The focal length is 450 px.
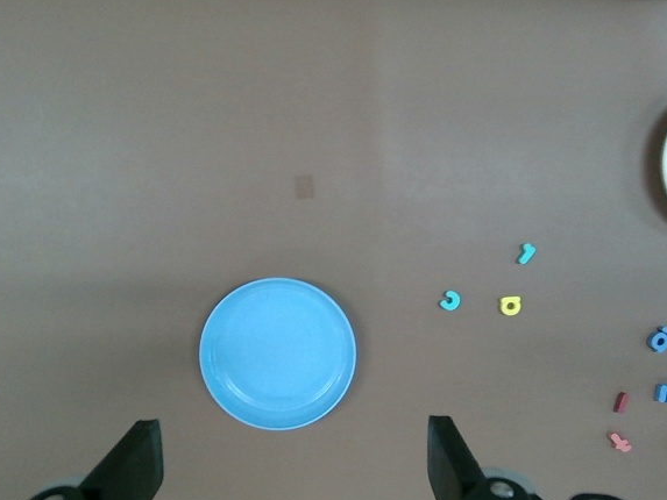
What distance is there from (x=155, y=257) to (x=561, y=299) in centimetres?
53.8

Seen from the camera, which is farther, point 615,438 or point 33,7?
point 615,438

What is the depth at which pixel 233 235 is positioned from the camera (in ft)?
1.904

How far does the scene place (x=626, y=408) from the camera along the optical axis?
2.019ft

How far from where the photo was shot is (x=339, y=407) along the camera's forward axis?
1.966 feet

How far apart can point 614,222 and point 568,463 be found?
1.098 ft

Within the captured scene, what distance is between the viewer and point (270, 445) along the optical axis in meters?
0.599

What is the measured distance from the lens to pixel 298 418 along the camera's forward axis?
58.2 cm

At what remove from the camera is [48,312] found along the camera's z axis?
57.7 cm

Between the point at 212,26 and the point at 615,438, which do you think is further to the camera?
the point at 615,438

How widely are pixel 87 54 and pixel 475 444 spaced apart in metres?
0.717

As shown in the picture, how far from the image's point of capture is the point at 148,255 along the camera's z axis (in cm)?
57.7

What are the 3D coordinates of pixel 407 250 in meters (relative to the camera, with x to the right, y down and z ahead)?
(0.097, 0.001, 0.590)

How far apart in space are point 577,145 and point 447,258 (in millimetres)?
224

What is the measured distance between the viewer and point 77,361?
22.92 inches

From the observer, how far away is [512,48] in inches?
22.80

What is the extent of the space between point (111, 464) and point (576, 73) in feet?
2.168

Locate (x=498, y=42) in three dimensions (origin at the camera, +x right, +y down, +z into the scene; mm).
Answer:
(210, -264, 578)

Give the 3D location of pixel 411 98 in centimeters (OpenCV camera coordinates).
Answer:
(9.9, -19.3, 57.8)

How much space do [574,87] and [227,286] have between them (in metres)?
0.516
